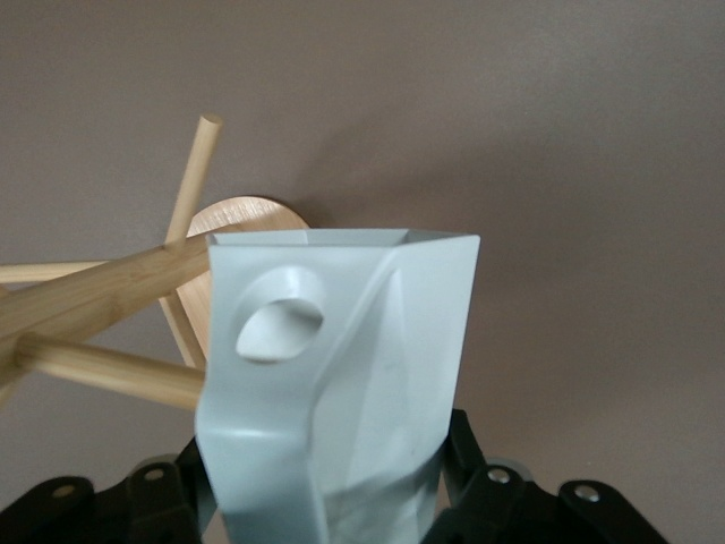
Of the pair the bamboo peg at pixel (109, 367) and the point at (596, 264), the one farther out is the point at (596, 264).
The point at (461, 200) lies at roughly 36.6 centimetres from the camera.
Comparing how far the point at (364, 511) and the point at (572, 184) are from the camera, the farther is the point at (572, 184).
Measured point to point, the point at (461, 200) and the bamboo peg at pixel (109, 367) are 30.8 centimetres apart.
The depth at the point at (211, 489) is 12.8 centimetres.
The depth of the point at (391, 115) is 35.1 centimetres.
Straight-line distance, the point at (364, 511) to the point at (355, 417): 3.2 centimetres.
The camera's distance to the point at (355, 417) comes out to 10.5 centimetres.
